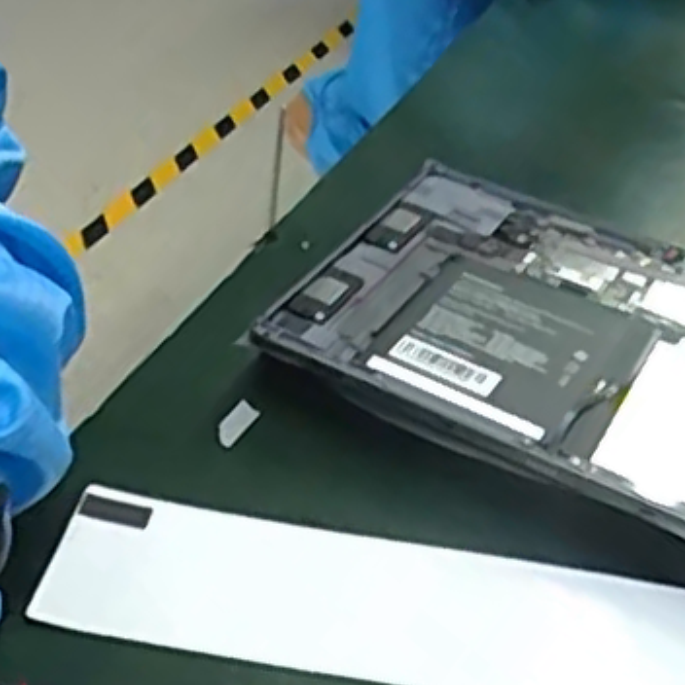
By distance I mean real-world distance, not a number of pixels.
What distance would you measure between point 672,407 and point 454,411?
0.358 feet

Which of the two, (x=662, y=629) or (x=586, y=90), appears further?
(x=586, y=90)

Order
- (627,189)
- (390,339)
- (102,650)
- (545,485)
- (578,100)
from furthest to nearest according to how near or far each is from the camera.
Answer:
(578,100) > (627,189) > (390,339) > (545,485) > (102,650)

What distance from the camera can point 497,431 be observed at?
1.323 feet

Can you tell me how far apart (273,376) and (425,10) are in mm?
670

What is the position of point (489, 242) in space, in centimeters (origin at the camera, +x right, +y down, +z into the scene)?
(6.8, -4.7, 50.3)

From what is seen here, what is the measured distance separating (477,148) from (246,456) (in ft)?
1.115

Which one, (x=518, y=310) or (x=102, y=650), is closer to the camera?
(x=102, y=650)

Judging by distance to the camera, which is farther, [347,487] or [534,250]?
[534,250]

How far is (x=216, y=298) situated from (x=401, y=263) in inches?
3.53

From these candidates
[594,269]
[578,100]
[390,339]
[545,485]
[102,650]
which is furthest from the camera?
[578,100]

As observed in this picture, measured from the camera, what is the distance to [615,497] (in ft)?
1.238

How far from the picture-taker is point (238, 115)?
2190mm

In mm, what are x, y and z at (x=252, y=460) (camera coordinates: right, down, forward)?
(-34, 45, 422)

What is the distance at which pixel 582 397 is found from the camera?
16.47 inches

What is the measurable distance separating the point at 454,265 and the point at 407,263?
22mm

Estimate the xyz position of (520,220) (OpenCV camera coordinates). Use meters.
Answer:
(0.085, -0.058, 0.518)

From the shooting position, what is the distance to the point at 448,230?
1.668 feet

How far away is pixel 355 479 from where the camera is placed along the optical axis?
0.413 metres

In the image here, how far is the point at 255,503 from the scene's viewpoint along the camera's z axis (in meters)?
0.404

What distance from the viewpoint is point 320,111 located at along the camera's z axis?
1.305 m

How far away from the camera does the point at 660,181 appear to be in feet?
2.035

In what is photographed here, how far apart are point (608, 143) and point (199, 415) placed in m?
0.372
